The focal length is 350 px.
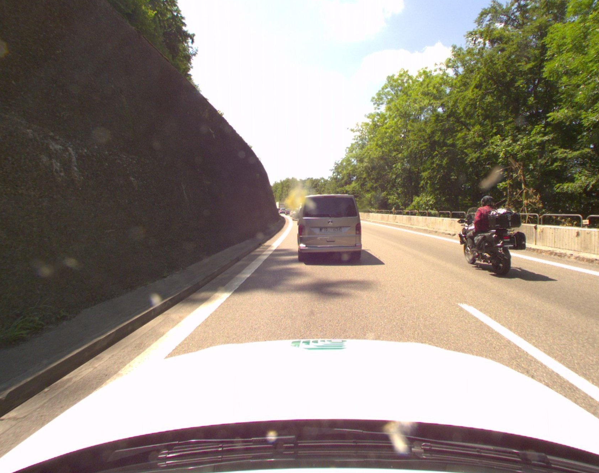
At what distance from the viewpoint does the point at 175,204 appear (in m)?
9.19

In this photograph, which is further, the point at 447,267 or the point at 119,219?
the point at 447,267

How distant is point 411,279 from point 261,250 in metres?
7.13

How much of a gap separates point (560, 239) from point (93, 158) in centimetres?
1304

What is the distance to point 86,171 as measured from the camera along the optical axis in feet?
19.5

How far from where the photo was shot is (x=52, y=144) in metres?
5.35

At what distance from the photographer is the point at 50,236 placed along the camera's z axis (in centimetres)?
482

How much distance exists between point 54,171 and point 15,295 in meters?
1.99

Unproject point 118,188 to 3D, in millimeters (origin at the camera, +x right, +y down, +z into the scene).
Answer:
(-3432, -932, 6726)

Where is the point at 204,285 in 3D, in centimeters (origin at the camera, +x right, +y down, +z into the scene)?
(-192, 97, 730)

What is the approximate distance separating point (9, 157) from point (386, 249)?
10.8m

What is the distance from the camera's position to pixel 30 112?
199 inches

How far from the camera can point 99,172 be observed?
6310 mm

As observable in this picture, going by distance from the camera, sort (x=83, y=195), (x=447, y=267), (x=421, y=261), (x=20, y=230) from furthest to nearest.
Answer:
(x=421, y=261) → (x=447, y=267) → (x=83, y=195) → (x=20, y=230)

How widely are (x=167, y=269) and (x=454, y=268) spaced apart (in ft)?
22.1

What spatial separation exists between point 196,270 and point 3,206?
182 inches

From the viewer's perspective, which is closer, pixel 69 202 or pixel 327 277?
pixel 69 202

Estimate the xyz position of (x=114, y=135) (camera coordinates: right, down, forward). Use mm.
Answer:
(-3747, -2053, 7107)

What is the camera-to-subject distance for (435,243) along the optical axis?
14.7m

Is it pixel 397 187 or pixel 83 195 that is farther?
pixel 397 187

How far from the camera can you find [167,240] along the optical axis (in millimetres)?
8120

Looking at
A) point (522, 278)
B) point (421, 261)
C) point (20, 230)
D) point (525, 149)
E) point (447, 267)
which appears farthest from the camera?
point (525, 149)

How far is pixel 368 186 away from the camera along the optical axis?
59314 millimetres
